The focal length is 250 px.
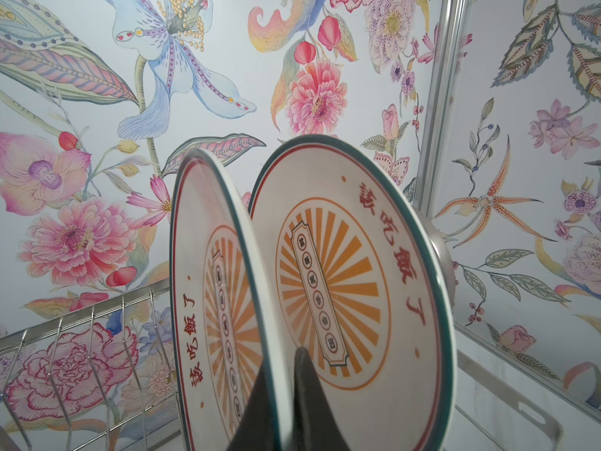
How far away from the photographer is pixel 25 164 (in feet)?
0.870

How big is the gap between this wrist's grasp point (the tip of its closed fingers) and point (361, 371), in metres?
0.090

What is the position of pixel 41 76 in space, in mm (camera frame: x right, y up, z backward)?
(-277, 148, -251)

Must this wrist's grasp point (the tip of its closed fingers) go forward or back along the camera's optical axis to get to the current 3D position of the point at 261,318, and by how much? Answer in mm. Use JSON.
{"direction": "back", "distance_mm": 23}

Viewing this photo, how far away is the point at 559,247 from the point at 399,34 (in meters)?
0.479

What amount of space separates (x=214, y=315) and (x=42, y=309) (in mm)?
316

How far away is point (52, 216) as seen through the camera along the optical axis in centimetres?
29.3

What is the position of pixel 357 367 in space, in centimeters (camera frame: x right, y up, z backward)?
(3.6, -8.5, -16.8)

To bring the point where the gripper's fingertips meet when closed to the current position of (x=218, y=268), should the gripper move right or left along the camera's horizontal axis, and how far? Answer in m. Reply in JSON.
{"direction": "left", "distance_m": 0.050}

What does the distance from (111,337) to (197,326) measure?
290mm

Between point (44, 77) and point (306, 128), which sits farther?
point (306, 128)

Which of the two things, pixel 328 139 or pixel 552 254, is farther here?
pixel 552 254

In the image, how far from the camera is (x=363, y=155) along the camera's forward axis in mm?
135

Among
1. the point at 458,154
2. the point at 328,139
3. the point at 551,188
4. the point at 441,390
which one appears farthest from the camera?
the point at 458,154

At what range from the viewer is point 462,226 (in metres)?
0.629

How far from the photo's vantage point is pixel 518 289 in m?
0.568

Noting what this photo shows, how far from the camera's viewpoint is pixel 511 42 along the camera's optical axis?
1.559 ft

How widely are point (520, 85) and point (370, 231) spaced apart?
0.551 m

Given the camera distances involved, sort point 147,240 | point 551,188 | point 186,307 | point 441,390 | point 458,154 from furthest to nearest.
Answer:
1. point 458,154
2. point 551,188
3. point 147,240
4. point 186,307
5. point 441,390

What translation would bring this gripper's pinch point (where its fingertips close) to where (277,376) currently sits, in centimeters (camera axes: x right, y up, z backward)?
(0.0, 1.2, 2.8)

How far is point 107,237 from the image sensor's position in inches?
13.16

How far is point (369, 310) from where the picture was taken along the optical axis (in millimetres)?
157

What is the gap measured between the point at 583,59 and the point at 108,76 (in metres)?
0.685

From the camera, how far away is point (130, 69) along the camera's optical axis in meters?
0.291

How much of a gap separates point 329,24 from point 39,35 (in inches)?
15.00

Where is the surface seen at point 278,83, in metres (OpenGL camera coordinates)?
(-0.036, 0.212, -0.398)

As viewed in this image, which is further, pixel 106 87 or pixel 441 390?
pixel 106 87
